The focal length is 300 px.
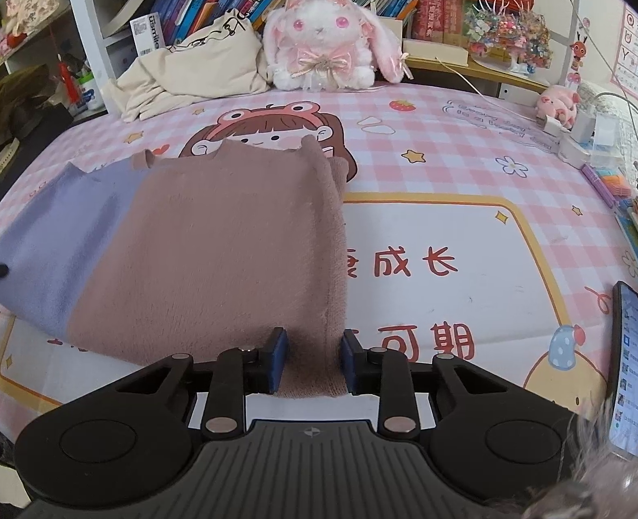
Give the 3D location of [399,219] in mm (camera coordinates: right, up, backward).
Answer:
(66, 33, -242)

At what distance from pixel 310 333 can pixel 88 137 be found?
1.942ft

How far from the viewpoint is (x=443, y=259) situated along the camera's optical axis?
0.216 meters

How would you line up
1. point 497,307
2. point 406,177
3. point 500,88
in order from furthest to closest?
point 500,88 → point 406,177 → point 497,307

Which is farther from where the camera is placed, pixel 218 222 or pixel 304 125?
pixel 304 125

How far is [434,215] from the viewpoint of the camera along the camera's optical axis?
0.244 meters

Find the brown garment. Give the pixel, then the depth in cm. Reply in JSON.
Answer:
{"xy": [223, 253], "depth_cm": 18.8}

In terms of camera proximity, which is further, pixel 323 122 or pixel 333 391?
pixel 323 122

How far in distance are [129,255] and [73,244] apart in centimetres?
7.4

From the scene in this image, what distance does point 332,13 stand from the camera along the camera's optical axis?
0.322 m

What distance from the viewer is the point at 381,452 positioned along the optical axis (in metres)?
0.049

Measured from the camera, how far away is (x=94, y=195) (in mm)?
236

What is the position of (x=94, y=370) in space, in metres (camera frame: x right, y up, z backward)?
(-0.160, -0.079, -0.163)

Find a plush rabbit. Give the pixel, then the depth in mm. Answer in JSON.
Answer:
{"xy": [324, 42], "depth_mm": 354}

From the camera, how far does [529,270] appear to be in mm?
206

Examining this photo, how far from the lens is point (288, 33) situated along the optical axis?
1.162ft

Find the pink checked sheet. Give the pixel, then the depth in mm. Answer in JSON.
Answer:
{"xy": [462, 128], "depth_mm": 347}

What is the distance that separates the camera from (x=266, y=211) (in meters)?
0.207

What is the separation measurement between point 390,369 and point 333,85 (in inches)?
17.33

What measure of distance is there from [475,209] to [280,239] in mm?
179
